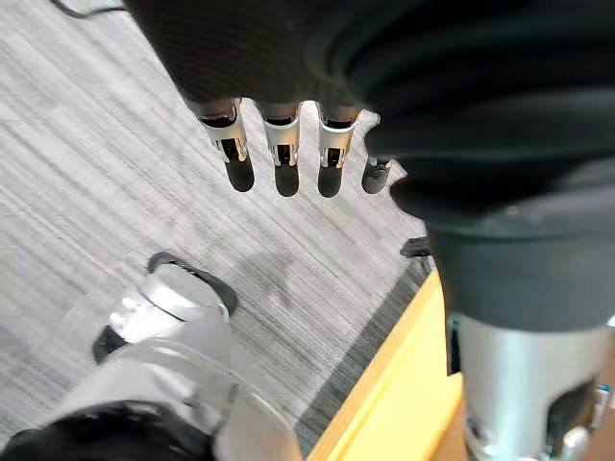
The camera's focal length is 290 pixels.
- lens-to-pixel (50, 441) distance: 3.3 inches.
- estimated depth of the floor at (95, 192): 20.2 inches.
- foreground pick, pixel (377, 410) vs pixel (250, 398): Pixel (250, 398).
- estimated depth of pixel (215, 370): 6.2 inches.
- farther from lens, pixel (247, 221) or pixel (441, 261): Pixel (247, 221).
- straight-line distance pixel (377, 410) to the floor at (95, 192): 23.8 inches.
- sensor-to-pixel (17, 328) distance: 18.4 inches.
